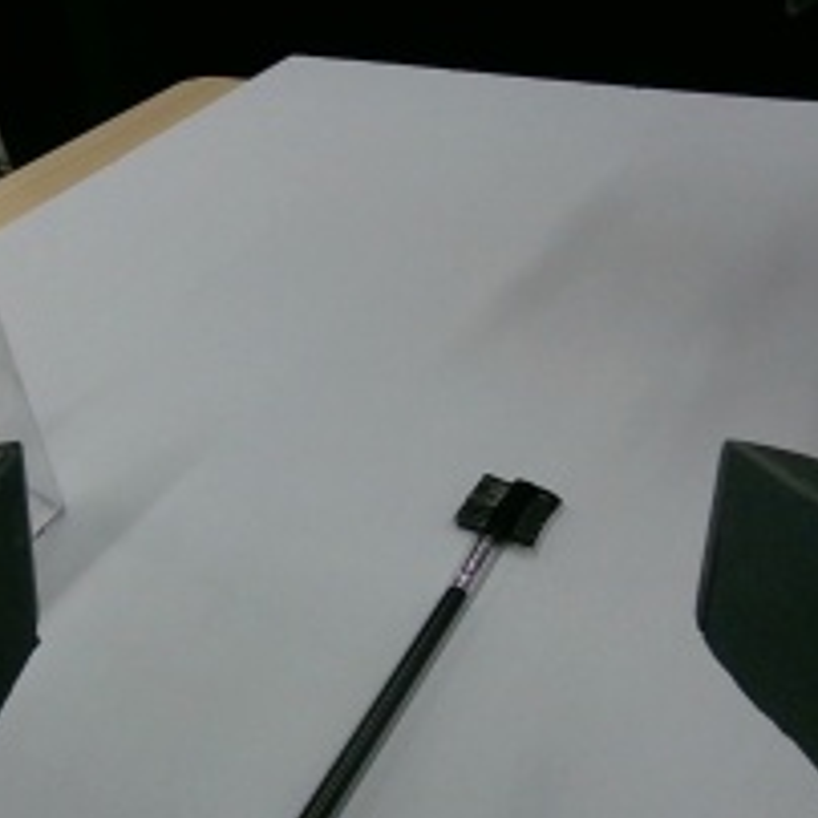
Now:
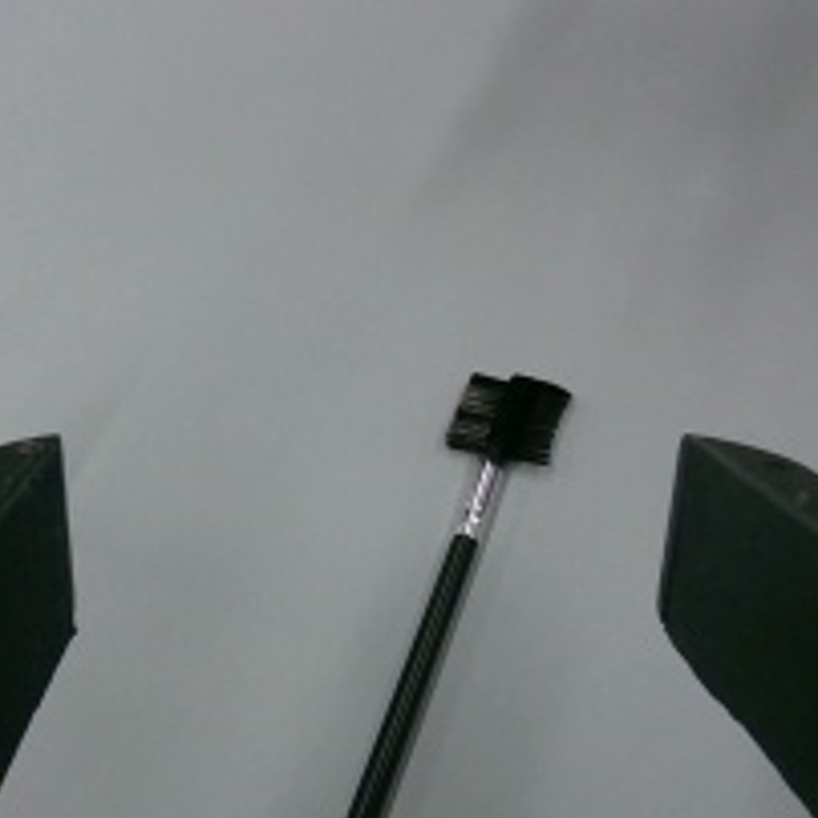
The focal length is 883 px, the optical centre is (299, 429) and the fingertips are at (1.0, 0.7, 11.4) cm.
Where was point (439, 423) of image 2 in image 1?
[451, 507]
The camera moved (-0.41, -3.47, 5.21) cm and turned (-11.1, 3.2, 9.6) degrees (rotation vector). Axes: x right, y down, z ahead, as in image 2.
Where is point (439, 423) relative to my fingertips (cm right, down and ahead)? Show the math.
Same point in image 1: (451, 507)
Lens distortion: small
Corrected for the turn = (451, 507) rotated by (11.1, -3.2, -9.6) degrees = (398, 314)
Shift in y = 314 - 423 = -109 px
Pixels from centre = 314 - 429 = -115 px
Depth = (focal length · move down - pixels from centre · move ahead) / shift = (883 · (-3.47) - (-115) · 5.21) / (-109) = (-3064.01 - (-599.15)) / (-109) = -2464.86 / (-109) = 22.6 cm
Right of the camera = (x - centre x) · depth / focal length = (439 - 299) · 22.6 / 883 = 3.6 cm
Down from the camera = (y - centre y) · depth / focal length = (423 - 429) · 22.6 / 883 = -0.2 cm
From the fingertips = (right, down, depth) - fingertips = (3.6, -0.2, 22.6) - (1.0, 0.7, 11.4) = (2.6, -0.9, 11.2) cm
Between the fingers? no
